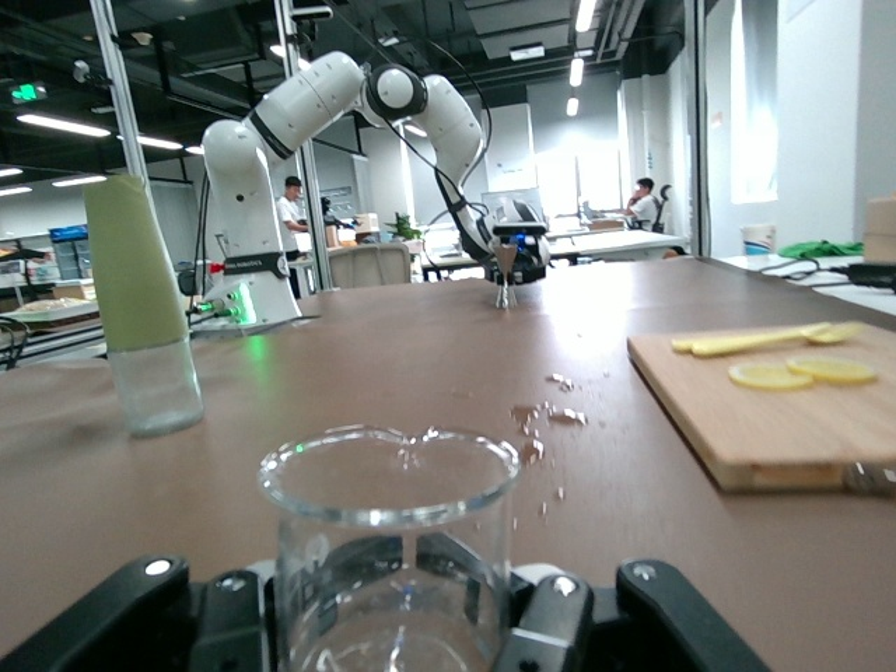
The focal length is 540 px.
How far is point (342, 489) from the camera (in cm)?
15.7
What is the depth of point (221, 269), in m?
1.07
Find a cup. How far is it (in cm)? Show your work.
Location: (394, 574)
Endpoints: (279, 548), (508, 548)
Apparent span = 508 - 279 = 229 px
True span ≈ 4.9 cm
Depth = focal length * true span / apparent span = 540 * 4.9 / 229 = 11.6 cm
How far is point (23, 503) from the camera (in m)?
0.38
